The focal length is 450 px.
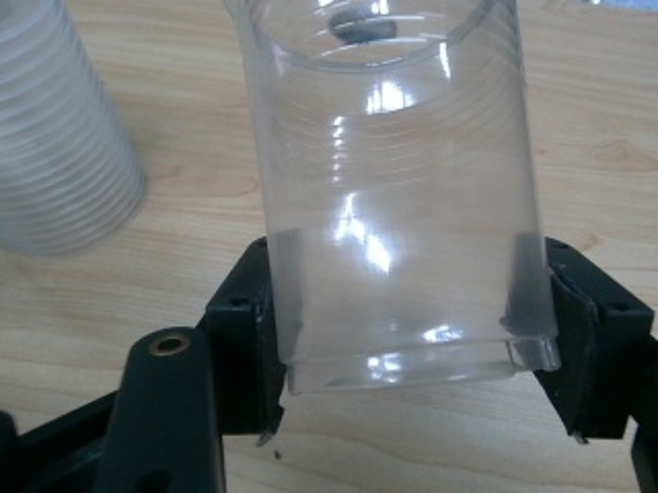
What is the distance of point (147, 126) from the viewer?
25.4 centimetres

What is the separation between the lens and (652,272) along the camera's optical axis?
195 millimetres

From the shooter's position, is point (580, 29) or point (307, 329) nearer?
point (307, 329)

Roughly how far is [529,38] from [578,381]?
0.31 metres

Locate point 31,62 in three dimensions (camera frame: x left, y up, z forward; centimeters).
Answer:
(9.3, 5.8, 14.7)

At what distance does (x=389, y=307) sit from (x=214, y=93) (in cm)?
23.9

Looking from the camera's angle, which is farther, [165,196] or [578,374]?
[165,196]

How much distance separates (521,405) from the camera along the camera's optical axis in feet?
0.53

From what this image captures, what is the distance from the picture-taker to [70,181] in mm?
180

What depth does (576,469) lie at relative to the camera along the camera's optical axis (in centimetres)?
14.9

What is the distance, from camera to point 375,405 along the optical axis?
0.16 metres

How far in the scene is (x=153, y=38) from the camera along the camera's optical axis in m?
0.31

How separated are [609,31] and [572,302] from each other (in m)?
0.34

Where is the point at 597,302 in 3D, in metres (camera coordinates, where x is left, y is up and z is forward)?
(-0.043, -0.009, 0.068)

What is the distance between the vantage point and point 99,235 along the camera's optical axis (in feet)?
0.67

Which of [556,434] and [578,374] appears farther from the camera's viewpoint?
[556,434]

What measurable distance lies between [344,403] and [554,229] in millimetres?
132

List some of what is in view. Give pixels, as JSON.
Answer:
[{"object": "clear plastic cup", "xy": [395, 194]}]
